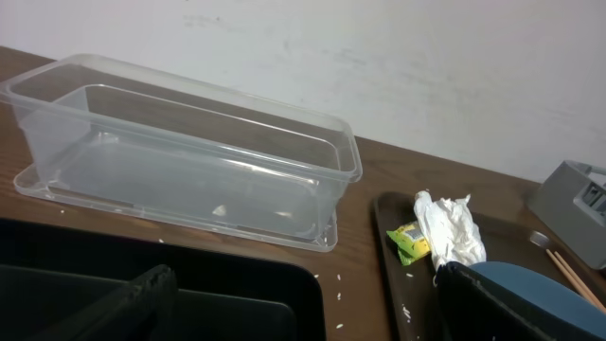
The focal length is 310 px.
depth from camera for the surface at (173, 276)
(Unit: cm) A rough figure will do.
Estimated at 10 cm.
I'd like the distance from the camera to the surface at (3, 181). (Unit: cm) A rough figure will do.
30 cm.
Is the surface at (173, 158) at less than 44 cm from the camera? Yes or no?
Yes.
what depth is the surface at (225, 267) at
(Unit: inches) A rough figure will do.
The depth is 10 in.
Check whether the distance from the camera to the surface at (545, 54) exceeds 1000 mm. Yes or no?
No.
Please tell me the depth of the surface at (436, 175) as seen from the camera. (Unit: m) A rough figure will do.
Looks like 0.57 m.
